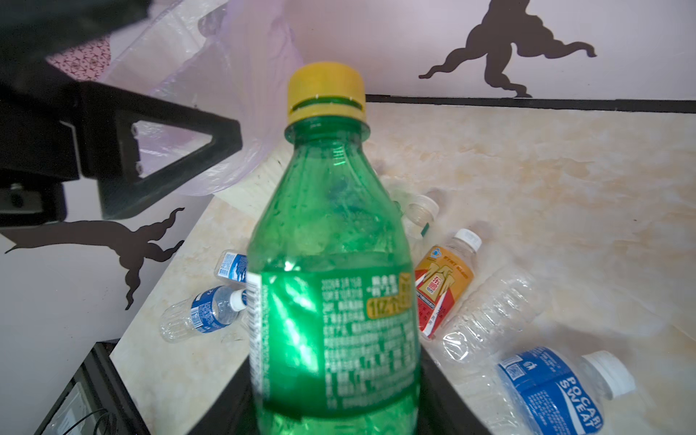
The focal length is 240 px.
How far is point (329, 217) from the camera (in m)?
0.068
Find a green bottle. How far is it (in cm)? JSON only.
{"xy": [334, 349], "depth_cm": 5.8}
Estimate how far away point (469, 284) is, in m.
0.292
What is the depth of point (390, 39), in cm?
46.7
